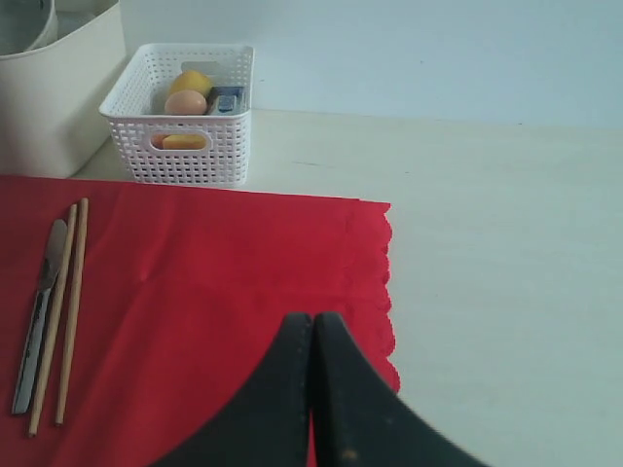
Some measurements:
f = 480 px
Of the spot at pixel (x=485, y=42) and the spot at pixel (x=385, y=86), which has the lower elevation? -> spot at pixel (x=385, y=86)
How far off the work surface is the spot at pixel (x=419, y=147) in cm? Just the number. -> 0.0
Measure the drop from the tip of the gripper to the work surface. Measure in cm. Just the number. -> 20.2
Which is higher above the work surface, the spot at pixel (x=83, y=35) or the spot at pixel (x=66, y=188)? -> spot at pixel (x=83, y=35)
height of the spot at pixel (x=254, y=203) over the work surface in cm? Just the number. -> 1.6
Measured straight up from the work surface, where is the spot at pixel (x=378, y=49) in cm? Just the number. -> 9.0
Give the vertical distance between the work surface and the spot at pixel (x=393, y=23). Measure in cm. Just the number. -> 12.4
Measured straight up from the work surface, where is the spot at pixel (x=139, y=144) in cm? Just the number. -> 5.6
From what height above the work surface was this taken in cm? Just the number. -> 30.3
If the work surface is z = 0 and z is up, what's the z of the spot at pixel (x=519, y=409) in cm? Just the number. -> 0.0
